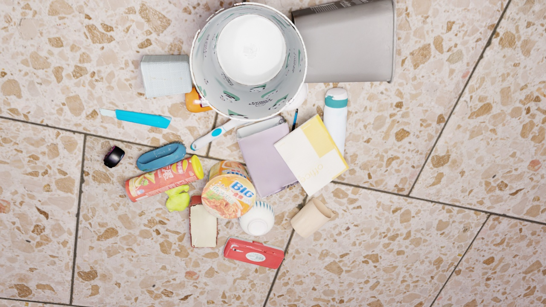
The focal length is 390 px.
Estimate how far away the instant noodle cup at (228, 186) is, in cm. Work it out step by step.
Opposite edges: (227, 160), (227, 219)
Actual span parallel to the image plane ≈ 16.9 cm
Span in pixels = 219 - 160 = 59 px
Depth = focal length × actual span / span in pixels = 390 × 16.9 / 59 = 111.7 cm
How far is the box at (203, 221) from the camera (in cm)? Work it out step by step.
Opposite edges: (200, 195), (200, 247)
Actual span parallel to the image plane ≈ 16.1 cm
Span in pixels = 247 - 195 = 52 px
Depth = focal length × actual span / span in pixels = 390 × 16.1 / 52 = 120.8 cm
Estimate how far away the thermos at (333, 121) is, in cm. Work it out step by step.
Opposite edges: (345, 89), (340, 153)
Actual span parallel to the image plane ≈ 18.0 cm
Span in pixels = √((345 - 340)² + (153 - 89)²) = 64 px
Depth = focal length × actual span / span in pixels = 390 × 18.0 / 64 = 109.7 cm
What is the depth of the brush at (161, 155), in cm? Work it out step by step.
Opposite edges: (137, 166), (186, 147)
Actual span parallel to the image plane ≈ 14.4 cm
Span in pixels = √((186 - 137)² + (166 - 147)²) = 53 px
Depth = focal length × actual span / span in pixels = 390 × 14.4 / 53 = 106.0 cm
